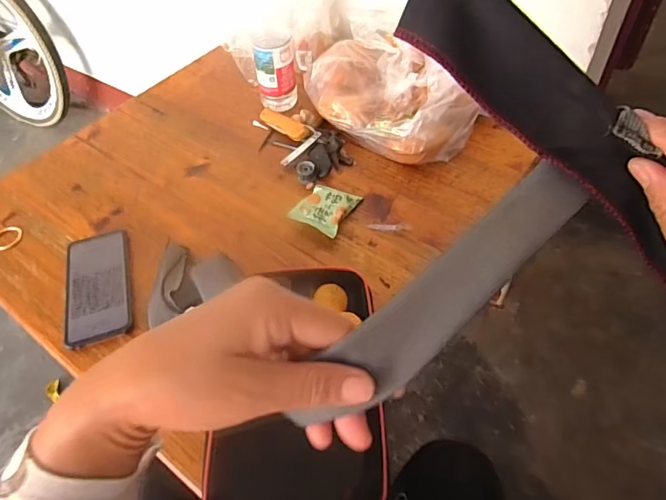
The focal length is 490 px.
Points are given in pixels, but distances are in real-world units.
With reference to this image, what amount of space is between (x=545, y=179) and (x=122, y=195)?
624 millimetres

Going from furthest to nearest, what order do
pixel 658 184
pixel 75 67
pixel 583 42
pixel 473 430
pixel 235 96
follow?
pixel 75 67 → pixel 473 430 → pixel 235 96 → pixel 583 42 → pixel 658 184

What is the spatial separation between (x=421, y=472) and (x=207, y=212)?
1.465ft

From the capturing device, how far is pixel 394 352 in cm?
24.5

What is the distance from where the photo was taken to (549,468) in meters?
1.011

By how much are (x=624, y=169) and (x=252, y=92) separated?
706mm

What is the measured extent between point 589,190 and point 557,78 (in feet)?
0.214

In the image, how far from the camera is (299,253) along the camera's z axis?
2.099 ft

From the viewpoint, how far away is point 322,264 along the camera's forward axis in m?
0.627

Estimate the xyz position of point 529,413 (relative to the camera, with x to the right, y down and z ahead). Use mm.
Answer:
(416, 340, 1072)

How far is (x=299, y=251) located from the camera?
0.644 metres

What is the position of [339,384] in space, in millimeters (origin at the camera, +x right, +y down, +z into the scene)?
(3, 63, 239)

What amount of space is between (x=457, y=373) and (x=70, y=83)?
1587mm

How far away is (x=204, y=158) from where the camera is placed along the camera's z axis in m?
0.764

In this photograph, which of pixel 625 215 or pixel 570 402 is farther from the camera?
pixel 570 402

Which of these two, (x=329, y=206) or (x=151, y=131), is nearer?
(x=329, y=206)

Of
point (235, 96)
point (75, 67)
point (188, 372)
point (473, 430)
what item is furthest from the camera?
point (75, 67)

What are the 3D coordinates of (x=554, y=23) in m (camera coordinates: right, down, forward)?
(0.313, -0.323, 0.667)

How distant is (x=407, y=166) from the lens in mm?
737

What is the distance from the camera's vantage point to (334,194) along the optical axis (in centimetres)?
67.6

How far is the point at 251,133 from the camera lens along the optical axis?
31.25 inches

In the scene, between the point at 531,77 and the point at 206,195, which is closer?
the point at 531,77

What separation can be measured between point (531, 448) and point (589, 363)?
0.247 metres
